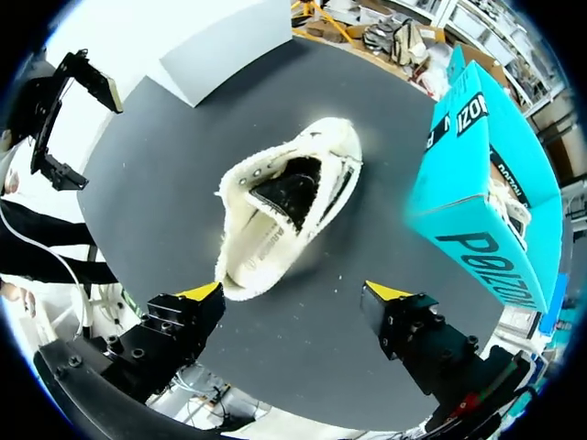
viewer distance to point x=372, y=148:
26.9 cm
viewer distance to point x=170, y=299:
7.0 cm
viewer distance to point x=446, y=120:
20.6 cm
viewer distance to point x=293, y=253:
17.5 cm
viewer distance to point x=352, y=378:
21.9 cm
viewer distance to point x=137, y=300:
25.2 cm
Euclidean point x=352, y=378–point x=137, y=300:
40.5 cm
